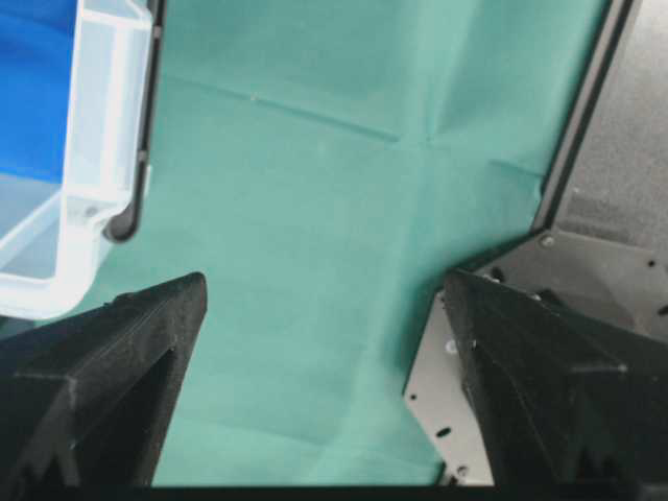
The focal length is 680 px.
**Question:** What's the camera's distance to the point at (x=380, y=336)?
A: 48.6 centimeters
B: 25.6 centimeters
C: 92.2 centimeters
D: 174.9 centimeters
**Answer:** A

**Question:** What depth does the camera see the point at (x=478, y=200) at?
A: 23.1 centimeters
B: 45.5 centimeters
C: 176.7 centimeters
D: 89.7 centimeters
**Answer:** B

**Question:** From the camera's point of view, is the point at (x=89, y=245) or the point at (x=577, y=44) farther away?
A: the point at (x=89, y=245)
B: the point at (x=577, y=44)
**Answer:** B

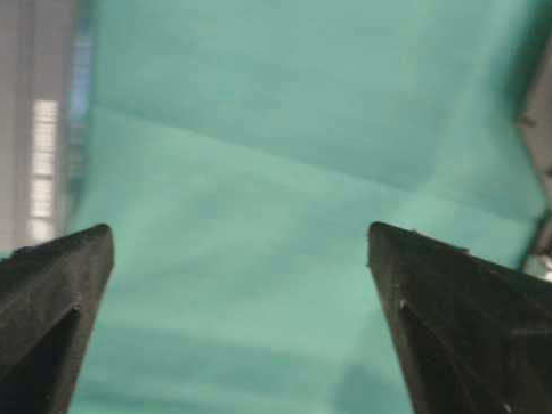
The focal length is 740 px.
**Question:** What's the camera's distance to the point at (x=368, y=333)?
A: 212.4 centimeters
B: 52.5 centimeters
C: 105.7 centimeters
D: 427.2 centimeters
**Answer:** B

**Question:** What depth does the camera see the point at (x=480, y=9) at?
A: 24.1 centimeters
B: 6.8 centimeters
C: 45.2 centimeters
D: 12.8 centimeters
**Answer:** C

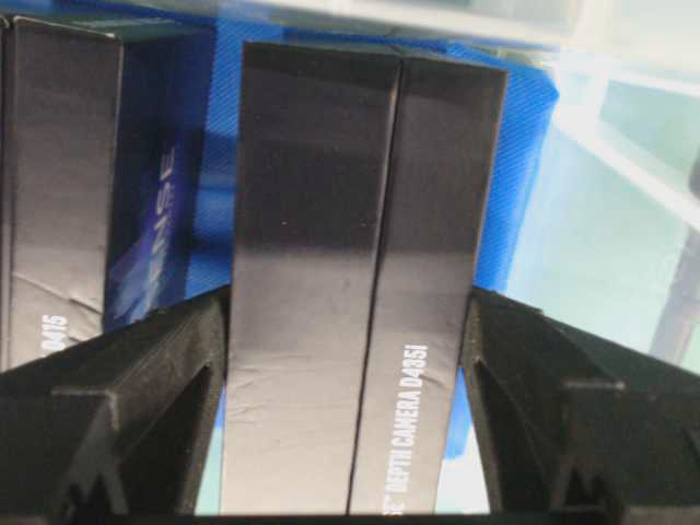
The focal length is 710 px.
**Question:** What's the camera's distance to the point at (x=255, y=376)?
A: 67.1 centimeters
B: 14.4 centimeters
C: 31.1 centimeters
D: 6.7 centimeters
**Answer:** B

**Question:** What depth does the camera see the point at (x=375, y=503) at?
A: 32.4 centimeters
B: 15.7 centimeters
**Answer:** B

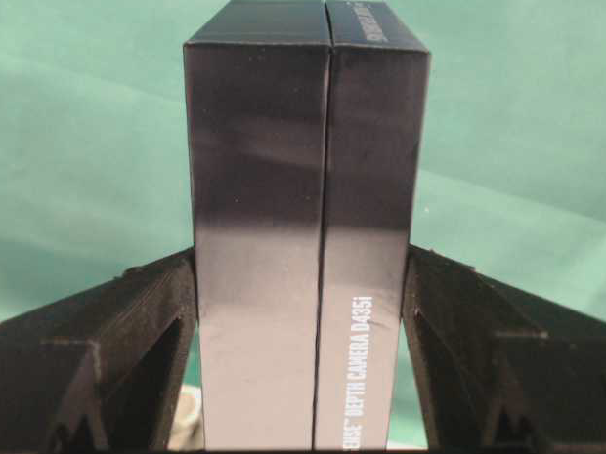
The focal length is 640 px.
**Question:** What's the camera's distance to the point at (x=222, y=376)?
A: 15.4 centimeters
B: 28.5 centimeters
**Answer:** A

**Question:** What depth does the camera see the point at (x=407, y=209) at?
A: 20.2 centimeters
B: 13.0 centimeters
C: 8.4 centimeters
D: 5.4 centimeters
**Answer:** B

